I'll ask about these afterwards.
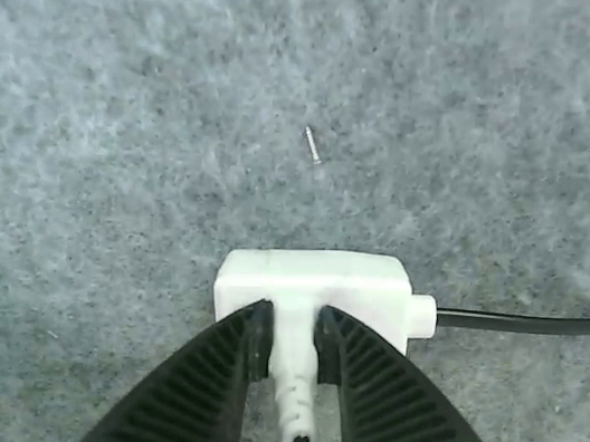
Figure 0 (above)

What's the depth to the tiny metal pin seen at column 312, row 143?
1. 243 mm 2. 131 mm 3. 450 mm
2.
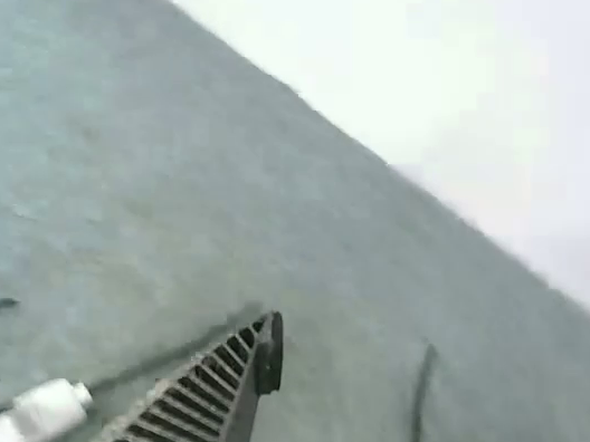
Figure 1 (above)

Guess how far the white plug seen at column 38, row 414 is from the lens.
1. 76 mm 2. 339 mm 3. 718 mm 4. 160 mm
2.
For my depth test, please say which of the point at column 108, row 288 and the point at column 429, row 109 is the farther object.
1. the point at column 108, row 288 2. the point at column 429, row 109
2.
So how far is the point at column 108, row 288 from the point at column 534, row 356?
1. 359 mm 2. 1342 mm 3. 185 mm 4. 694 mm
1.
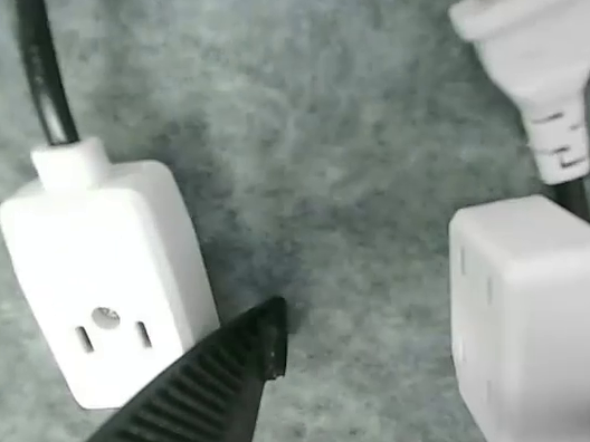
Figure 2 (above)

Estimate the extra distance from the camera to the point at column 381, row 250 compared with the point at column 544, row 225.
25 mm
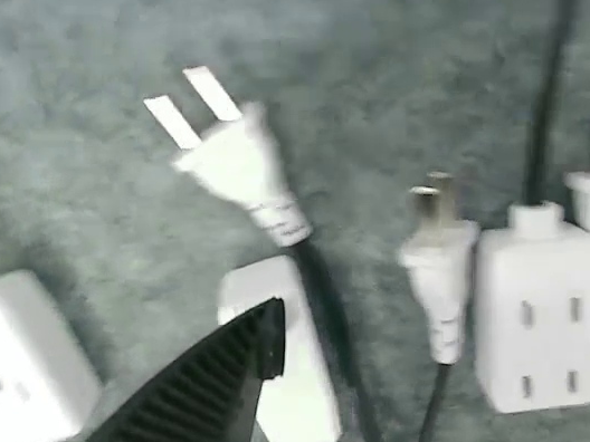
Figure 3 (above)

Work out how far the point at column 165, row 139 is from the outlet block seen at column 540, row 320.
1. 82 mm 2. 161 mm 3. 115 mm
3.
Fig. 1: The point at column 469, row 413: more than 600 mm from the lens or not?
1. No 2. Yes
1.
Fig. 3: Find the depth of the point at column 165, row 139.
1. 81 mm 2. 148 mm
2.
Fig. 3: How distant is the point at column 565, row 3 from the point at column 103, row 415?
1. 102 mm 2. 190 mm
2.
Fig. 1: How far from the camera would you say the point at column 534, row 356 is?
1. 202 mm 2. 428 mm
2.
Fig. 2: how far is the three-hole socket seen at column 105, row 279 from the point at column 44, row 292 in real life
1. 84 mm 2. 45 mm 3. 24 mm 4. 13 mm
4.
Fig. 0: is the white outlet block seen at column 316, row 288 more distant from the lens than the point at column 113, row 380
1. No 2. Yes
1.
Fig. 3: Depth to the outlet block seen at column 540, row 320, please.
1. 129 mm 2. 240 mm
1.
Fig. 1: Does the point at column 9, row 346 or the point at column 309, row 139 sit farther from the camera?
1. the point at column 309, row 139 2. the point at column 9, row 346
1.
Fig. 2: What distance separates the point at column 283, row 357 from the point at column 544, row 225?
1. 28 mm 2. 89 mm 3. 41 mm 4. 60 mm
4.
